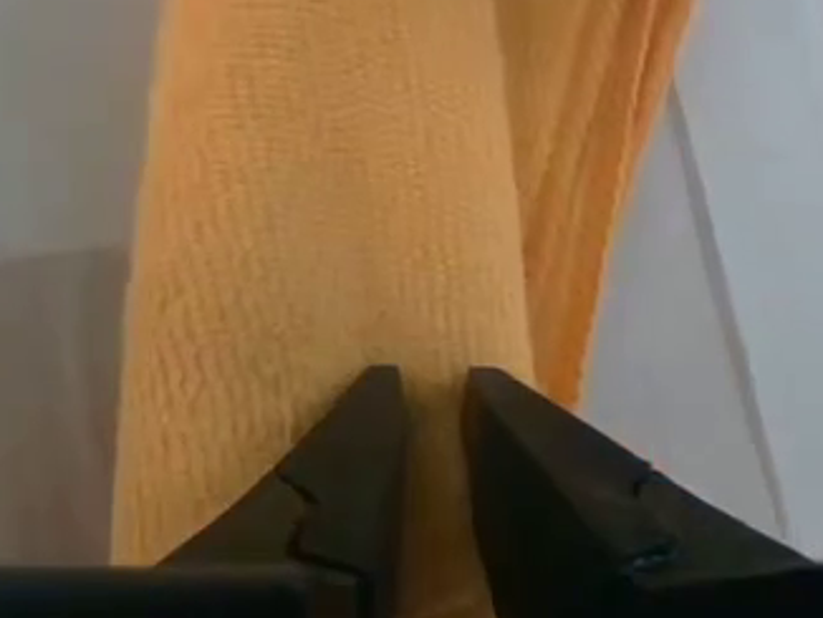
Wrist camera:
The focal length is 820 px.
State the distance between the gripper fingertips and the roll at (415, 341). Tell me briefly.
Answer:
Distance from the claw tips to the roll at (415, 341) is estimated at 0.4 in.
